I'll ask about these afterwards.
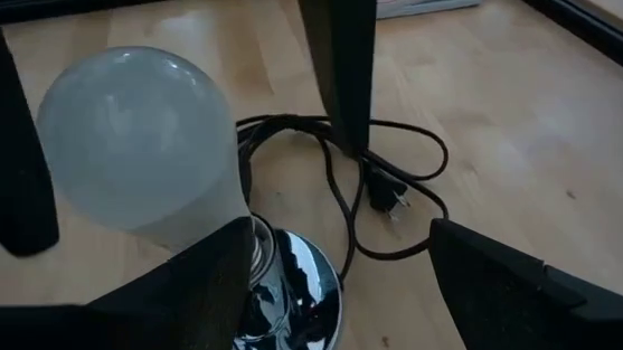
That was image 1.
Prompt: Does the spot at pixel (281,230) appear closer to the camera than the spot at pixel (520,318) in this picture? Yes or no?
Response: no

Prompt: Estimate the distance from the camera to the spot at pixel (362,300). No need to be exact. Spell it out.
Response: two hundred sixteen millimetres

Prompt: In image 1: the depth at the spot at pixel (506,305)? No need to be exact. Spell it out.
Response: seventy-two millimetres

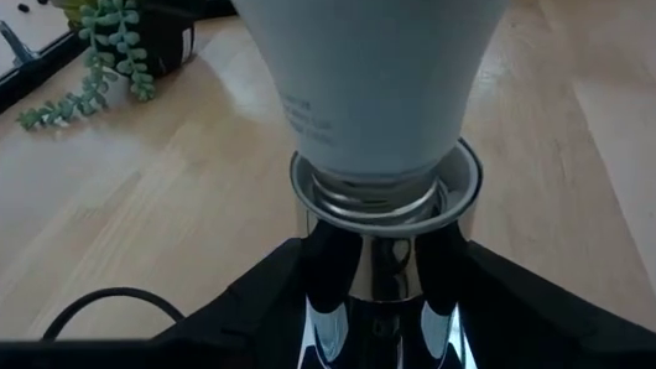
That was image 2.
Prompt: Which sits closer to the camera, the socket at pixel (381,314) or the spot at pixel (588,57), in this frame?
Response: the socket at pixel (381,314)

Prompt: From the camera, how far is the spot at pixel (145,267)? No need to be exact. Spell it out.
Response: one hundred ninety-six millimetres

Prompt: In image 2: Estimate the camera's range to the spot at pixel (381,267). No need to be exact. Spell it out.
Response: eighty millimetres

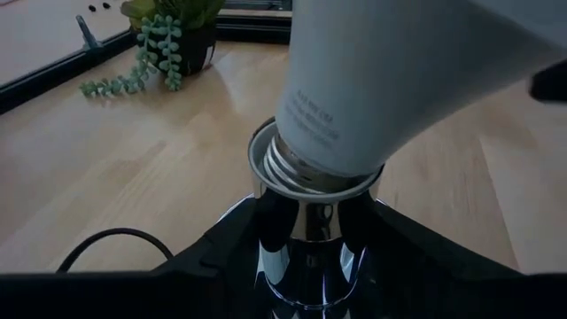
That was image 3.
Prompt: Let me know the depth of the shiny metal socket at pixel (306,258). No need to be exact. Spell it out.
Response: ninety-three millimetres

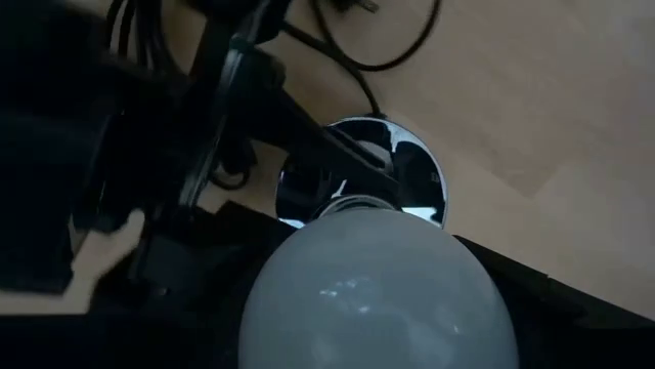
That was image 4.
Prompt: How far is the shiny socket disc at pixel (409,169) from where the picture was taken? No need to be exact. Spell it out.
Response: one hundred eighty-seven millimetres

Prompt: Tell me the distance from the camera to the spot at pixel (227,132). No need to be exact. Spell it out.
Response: one hundred thirty-three millimetres

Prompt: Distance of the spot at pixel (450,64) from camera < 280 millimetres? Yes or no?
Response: yes

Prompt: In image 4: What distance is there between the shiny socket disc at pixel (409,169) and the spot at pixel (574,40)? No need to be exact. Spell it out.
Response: one hundred twenty-two millimetres

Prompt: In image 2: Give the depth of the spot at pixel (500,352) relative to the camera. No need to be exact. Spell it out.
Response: seventy-seven millimetres

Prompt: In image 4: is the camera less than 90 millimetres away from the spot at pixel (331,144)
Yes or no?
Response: no

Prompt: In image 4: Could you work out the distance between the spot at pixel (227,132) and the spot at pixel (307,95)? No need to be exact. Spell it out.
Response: ninety-one millimetres

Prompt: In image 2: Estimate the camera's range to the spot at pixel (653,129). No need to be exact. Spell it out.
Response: one hundred ninety-two millimetres

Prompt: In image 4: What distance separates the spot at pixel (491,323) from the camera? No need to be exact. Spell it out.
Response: sixty-five millimetres

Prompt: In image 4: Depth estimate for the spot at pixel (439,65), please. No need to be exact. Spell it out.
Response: two hundred millimetres

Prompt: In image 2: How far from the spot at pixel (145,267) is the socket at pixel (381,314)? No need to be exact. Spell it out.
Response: one hundred forty-seven millimetres

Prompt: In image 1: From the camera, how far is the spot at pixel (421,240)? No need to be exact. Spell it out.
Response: two hundred thirty-nine millimetres

